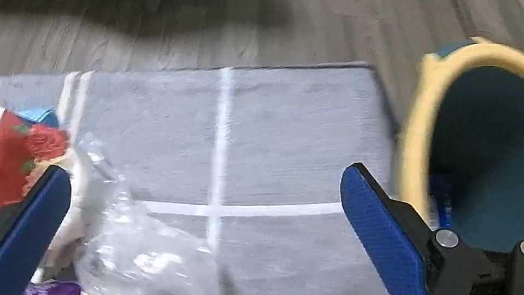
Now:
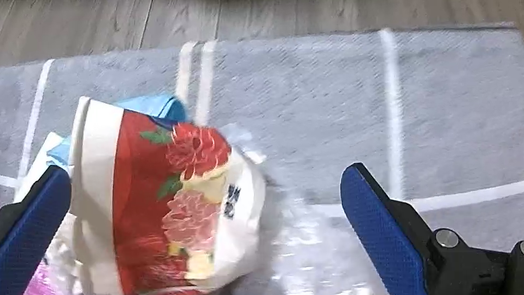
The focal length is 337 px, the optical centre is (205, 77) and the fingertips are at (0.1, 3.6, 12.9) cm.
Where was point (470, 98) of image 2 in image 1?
[299, 126]
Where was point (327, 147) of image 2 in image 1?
[160, 158]
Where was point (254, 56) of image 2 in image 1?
[117, 85]
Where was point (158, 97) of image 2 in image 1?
[41, 110]
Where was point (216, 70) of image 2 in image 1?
[87, 94]
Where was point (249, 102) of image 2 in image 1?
[107, 119]
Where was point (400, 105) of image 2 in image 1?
[227, 129]
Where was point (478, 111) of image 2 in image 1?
[306, 137]
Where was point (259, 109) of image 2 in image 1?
[114, 125]
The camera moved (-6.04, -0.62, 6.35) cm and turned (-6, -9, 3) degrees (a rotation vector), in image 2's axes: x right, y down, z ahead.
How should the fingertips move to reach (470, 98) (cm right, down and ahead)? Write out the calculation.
Match in image 1: (299, 126)
Lens distortion: too large to triangulate
Depth by eye ≈ 16.2 cm
Right of the camera ≈ 16.6 cm
Down from the camera ≈ 1.3 cm
Offset = (right, down, depth) - fingertips = (16.6, 1.3, 16.2) - (0.1, 3.6, 12.9) = (16.5, -2.3, 3.3) cm
Between the fingers? no
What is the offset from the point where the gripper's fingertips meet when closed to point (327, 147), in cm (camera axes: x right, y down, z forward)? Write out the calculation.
Match in image 1: (160, 158)
Lens distortion: too large to triangulate
Depth by eye ≈ 17.8 cm
Right of the camera ≈ 6.9 cm
Down from the camera ≈ 3.9 cm
Offset = (right, down, depth) - fingertips = (6.9, 3.9, 17.8) - (0.1, 3.6, 12.9) = (6.8, 0.3, 4.9) cm
Between the fingers? no
